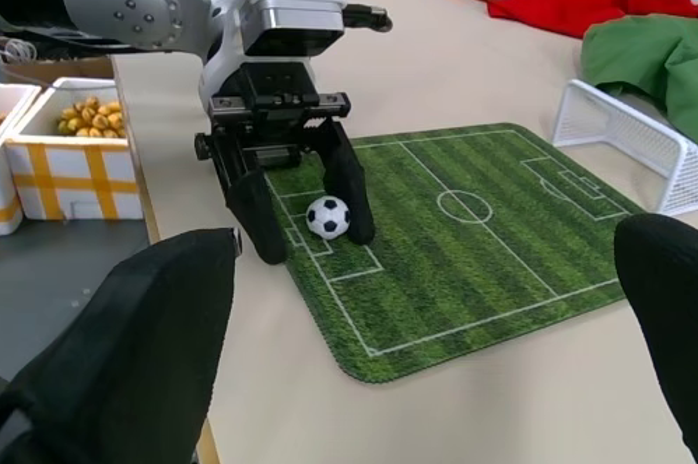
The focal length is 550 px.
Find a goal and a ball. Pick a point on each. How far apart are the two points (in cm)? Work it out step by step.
Goal: pixel (638, 143), depth ≈ 42.8 cm
Ball: pixel (326, 217), depth ≈ 28.9 cm
Difference across the image ≈ 22.9 cm
Depth difference = 42.8 − 28.9 = 13.9 cm
Total distance = √(difference across the image² + depth difference²) = √(22.9² + 13.9²) = 26.8 cm
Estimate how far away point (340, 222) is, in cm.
29.2
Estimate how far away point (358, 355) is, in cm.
23.0
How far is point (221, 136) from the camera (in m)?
0.294
